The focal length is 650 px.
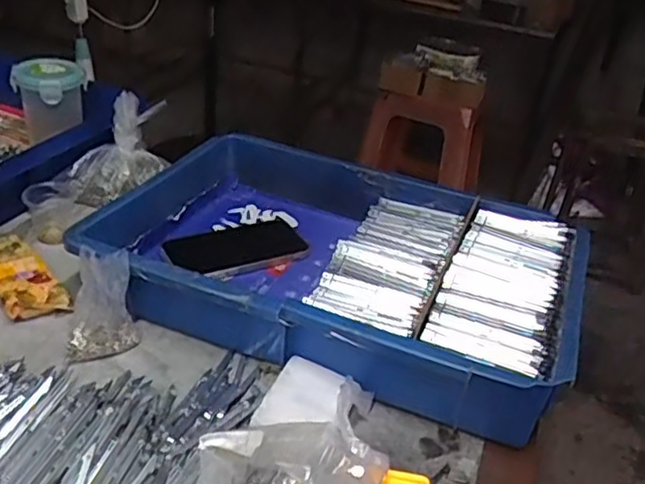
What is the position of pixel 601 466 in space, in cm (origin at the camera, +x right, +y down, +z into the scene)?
(54.6, 43.9, 125.6)

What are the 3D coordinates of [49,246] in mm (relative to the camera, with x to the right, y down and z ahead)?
(-274, 5, 655)

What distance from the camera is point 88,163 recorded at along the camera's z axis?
2.417 feet

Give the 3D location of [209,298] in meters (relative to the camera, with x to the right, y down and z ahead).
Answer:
(-0.089, 0.045, 0.516)

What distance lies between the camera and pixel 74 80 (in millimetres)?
754

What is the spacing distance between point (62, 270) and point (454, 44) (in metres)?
1.228

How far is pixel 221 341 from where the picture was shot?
55.6cm

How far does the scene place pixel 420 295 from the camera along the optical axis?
1.865ft

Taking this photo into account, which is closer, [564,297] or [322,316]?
[322,316]

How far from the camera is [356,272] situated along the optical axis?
0.583m

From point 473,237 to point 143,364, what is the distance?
12.48 inches

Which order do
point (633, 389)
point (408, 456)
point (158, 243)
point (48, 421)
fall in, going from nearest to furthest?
point (48, 421)
point (408, 456)
point (158, 243)
point (633, 389)

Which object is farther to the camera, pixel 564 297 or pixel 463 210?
pixel 463 210

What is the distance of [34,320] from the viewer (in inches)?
22.13

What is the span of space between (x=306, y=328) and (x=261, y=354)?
0.235ft

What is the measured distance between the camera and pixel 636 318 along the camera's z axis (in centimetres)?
172.4

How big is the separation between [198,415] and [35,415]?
11.0 centimetres

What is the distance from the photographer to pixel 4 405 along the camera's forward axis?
44.9cm

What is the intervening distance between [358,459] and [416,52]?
1.366 metres

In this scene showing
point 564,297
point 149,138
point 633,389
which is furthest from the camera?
point 149,138

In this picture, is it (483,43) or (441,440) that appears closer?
(441,440)

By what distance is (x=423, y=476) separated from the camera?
1.476 feet

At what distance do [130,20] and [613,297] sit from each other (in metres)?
1.681
